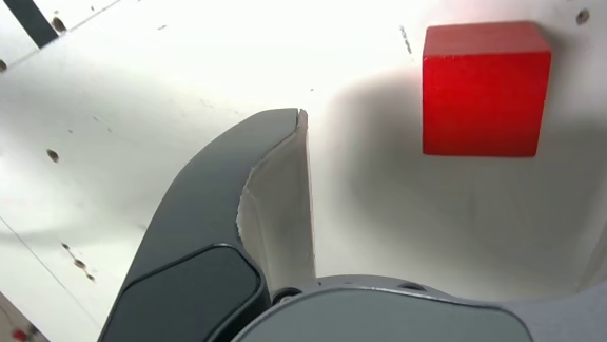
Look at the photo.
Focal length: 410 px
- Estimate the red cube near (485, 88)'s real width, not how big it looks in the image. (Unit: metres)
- approximately 0.040 m
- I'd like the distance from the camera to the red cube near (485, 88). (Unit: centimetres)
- approximately 14.1 cm
